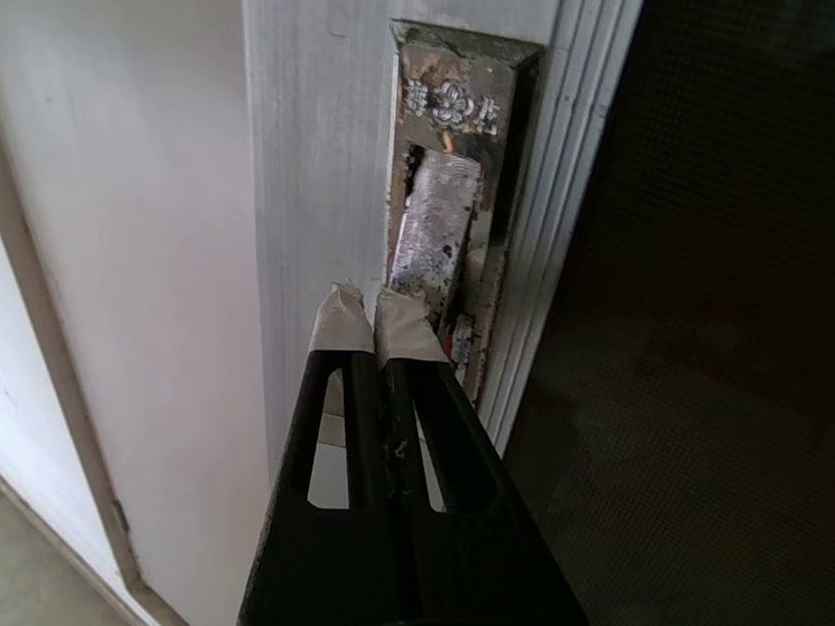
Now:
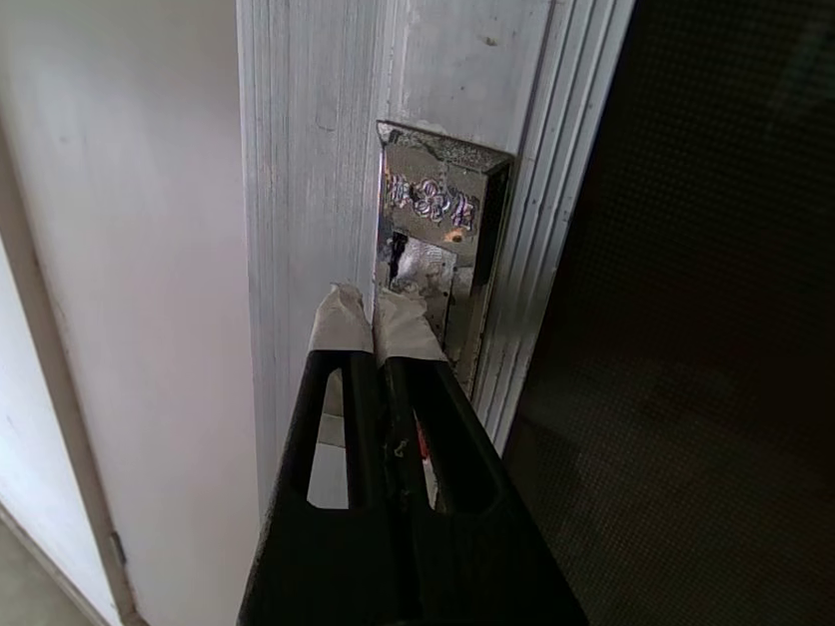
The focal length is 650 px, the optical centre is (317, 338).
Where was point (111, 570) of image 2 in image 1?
[114, 538]
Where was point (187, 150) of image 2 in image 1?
[179, 107]
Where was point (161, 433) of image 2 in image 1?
[160, 401]
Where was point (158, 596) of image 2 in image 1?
[162, 563]
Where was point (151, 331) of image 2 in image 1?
[147, 298]
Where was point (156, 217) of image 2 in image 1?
[149, 178]
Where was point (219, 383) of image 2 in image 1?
[218, 348]
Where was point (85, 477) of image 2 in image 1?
[85, 448]
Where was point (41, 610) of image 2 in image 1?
[46, 580]
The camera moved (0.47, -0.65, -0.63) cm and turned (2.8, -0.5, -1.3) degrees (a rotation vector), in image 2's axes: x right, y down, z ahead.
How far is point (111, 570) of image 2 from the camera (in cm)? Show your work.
Match in image 1: (114, 538)
Lens distortion: small
Corrected for the turn = (114, 538) rotated by (-2.8, 0.5, 1.3) degrees = (112, 568)
Disparity in y = 568 - 570 = -2 px, too small to triangulate
Estimated depth ~ 121.4 cm
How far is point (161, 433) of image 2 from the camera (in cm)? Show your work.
Match in image 1: (160, 401)
Lens distortion: small
Corrected for the turn = (160, 401) rotated by (-2.8, 0.5, 1.3) degrees = (163, 430)
Disparity in y = 430 - 433 = -3 px, too small to triangulate
Estimated depth ~ 76.1 cm
